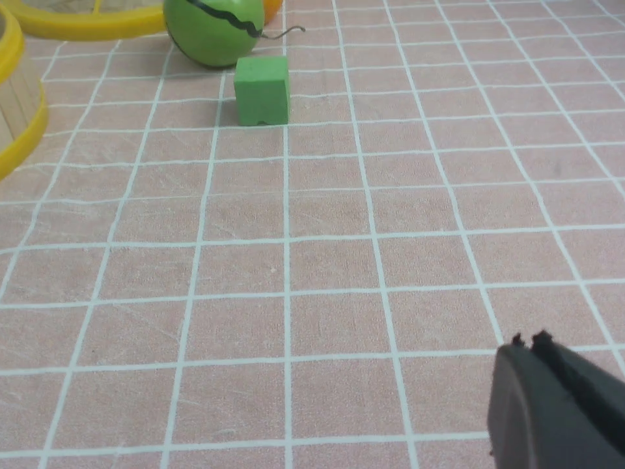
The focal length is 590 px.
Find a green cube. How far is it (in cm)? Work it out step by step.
Pixel: (262, 80)
Edges: (261, 56), (262, 124)
Size in pixels = sqrt((262 - 261)^2 + (124 - 56)^2) = 68 px
Physical size ≈ 4.6 cm
Depth = focal length * physical size / size in pixels = 590 * 4.6 / 68 = 39.9 cm
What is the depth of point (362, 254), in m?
0.31
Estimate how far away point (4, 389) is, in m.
0.26
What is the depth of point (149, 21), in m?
0.52
